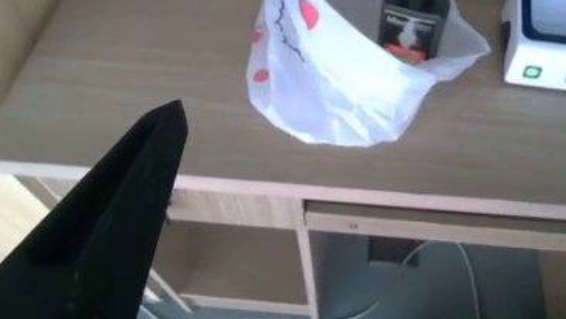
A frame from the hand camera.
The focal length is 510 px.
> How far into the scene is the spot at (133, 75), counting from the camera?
about 540 mm
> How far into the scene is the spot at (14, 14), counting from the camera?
about 561 mm
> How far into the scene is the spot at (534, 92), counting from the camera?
about 496 mm
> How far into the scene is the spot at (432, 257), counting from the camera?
about 1085 mm
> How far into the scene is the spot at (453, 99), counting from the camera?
about 497 mm
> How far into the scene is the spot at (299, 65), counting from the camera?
about 464 mm
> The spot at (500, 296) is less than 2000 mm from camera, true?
yep
